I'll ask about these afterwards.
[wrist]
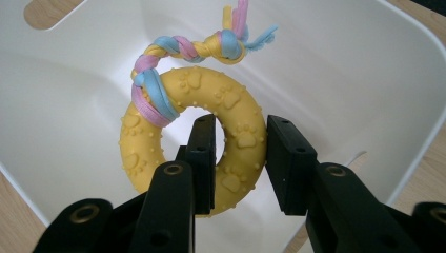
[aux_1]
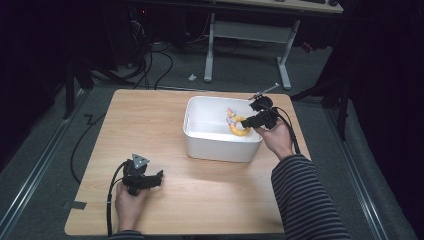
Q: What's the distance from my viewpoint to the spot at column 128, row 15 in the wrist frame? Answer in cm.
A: 24.5
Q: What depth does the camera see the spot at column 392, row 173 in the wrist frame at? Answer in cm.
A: 9.9
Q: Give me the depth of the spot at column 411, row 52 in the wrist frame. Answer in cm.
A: 11.5
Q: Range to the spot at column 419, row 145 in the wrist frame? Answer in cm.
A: 9.5
